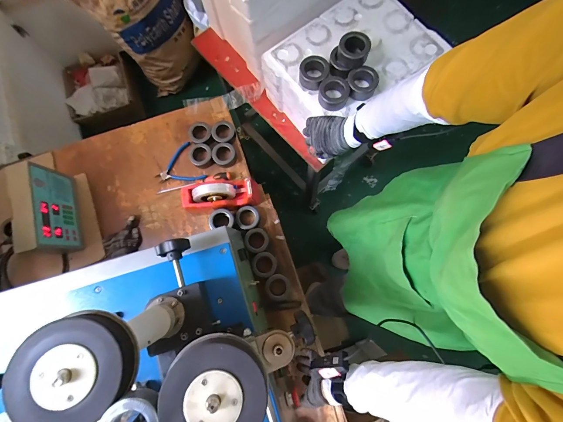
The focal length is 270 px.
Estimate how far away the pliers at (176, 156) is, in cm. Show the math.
Opposite edges: (156, 175), (207, 175)
Real size across the line of sight ≈ 15.7 cm
Apparent size = 207 - 156 = 51 px
Depth = focal length · real size / apparent size = 270 · 15.7 / 51 = 83.1 cm
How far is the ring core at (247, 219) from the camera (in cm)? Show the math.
Opposite edges: (235, 217), (260, 217)
Real size across the line of sight ≈ 7.3 cm
Apparent size = 260 - 235 = 25 px
Depth = focal length · real size / apparent size = 270 · 7.3 / 25 = 78.8 cm
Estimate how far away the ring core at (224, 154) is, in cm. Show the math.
Opposite edges: (211, 154), (236, 154)
Real size across the line of sight ≈ 7.7 cm
Apparent size = 236 - 211 = 25 px
Depth = focal length · real size / apparent size = 270 · 7.7 / 25 = 83.2 cm
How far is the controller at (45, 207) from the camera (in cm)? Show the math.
Opposite edges: (29, 161), (29, 251)
Real size across the line of sight ≈ 24.0 cm
Apparent size = 251 - 161 = 90 px
Depth = focal length · real size / apparent size = 270 · 24.0 / 90 = 72.0 cm
